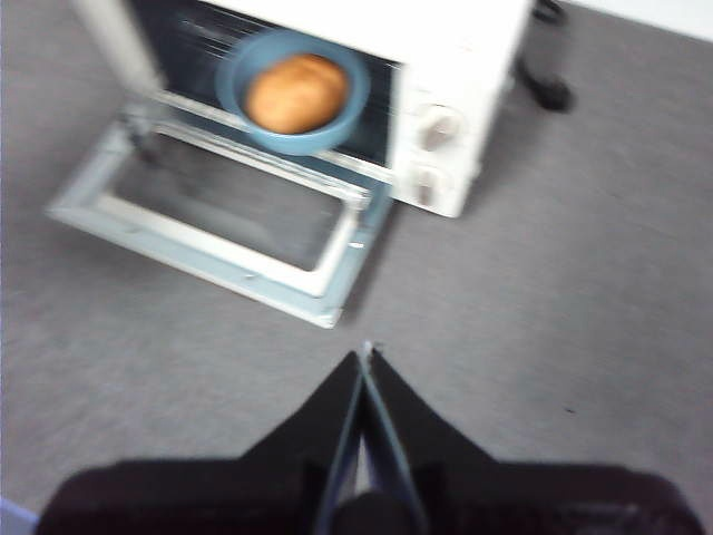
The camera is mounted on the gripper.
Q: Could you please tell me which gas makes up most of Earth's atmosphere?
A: Nitrogen
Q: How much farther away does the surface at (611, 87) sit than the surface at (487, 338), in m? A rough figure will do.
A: 0.14
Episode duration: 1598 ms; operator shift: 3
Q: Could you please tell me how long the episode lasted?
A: The episode lasted 1598 ms.
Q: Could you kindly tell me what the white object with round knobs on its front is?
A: A toaster oven
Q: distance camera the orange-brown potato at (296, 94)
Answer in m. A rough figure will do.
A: 0.42
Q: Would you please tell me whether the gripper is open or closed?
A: The gripper is closed.
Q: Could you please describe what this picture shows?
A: A gripper points toward a white toaster oven with its door open and a blue bowl holding a brown, potato-like item inside, all on a dark grey surface.
